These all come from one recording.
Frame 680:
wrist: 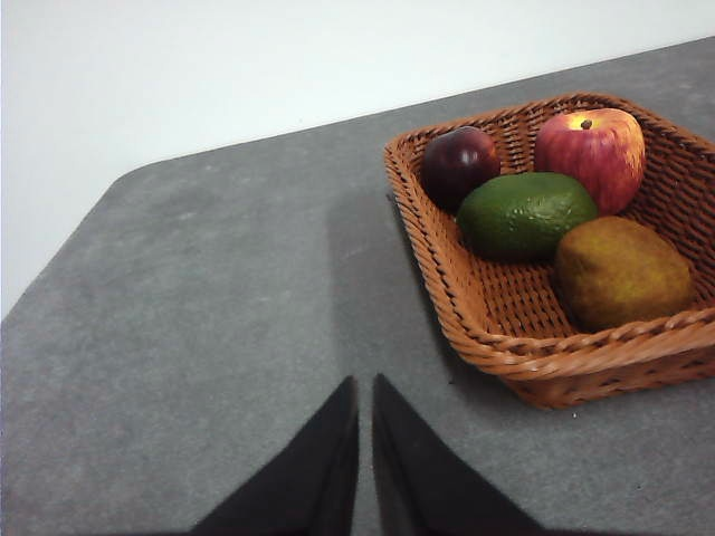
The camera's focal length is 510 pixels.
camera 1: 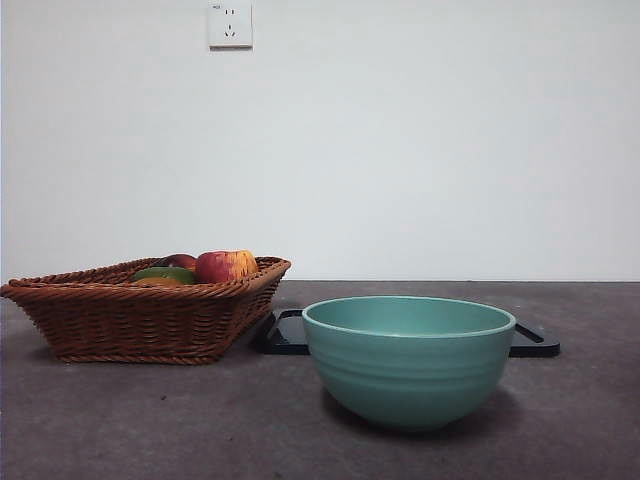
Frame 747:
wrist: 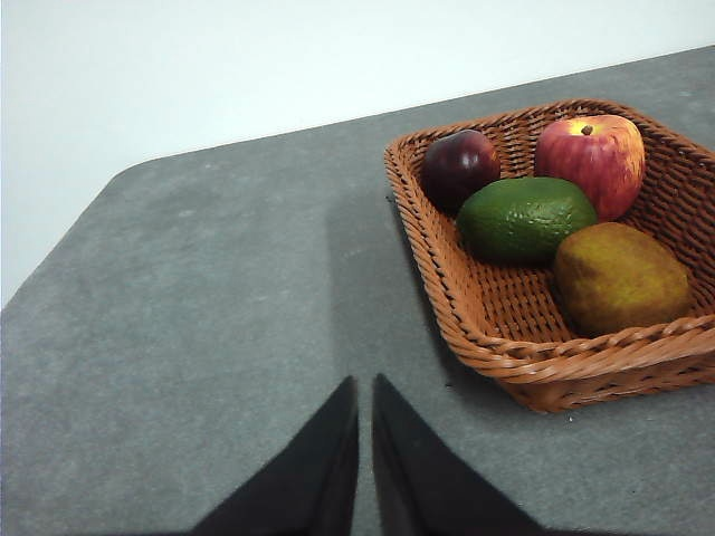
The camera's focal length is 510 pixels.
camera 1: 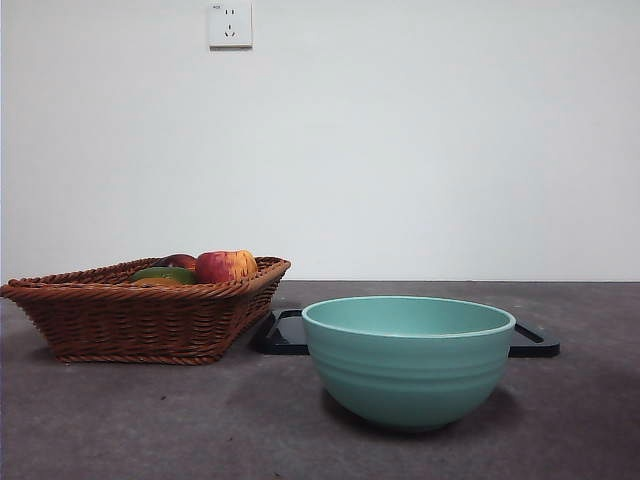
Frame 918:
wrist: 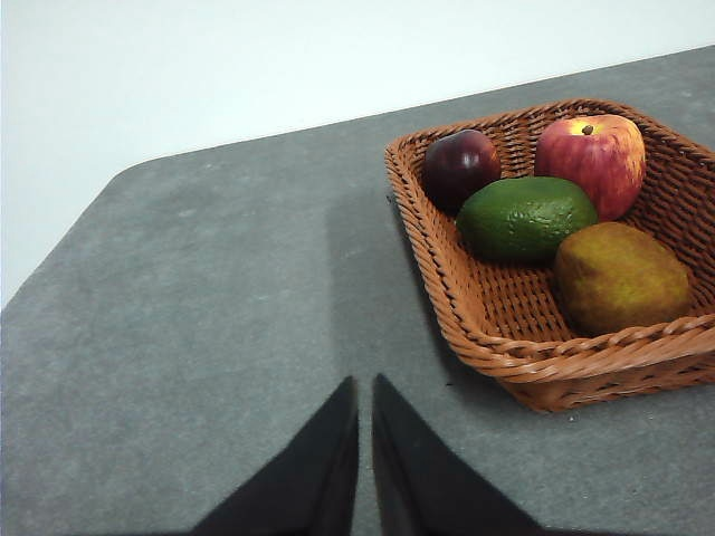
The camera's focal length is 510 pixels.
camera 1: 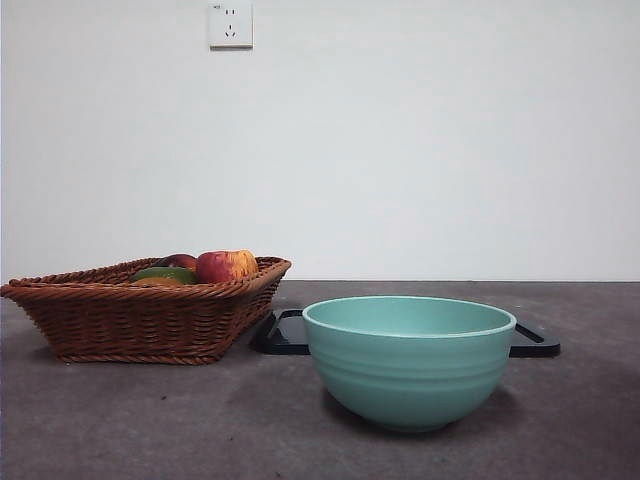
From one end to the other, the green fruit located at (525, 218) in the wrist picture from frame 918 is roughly nine centimetres.
